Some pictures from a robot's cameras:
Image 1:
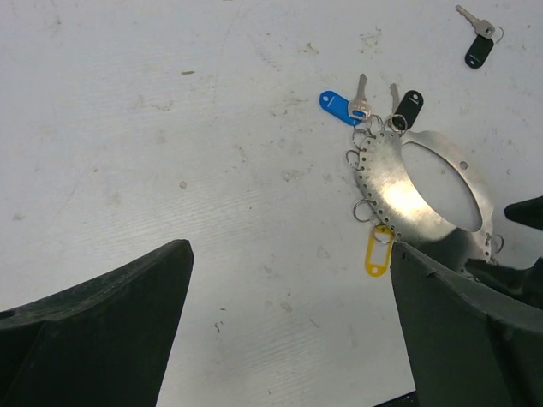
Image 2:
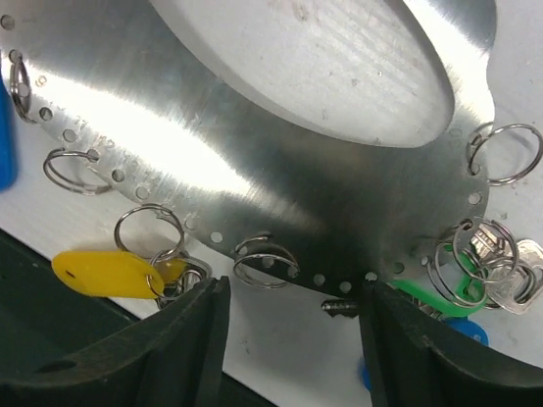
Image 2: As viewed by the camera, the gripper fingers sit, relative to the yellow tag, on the right.
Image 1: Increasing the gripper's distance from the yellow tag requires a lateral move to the left.
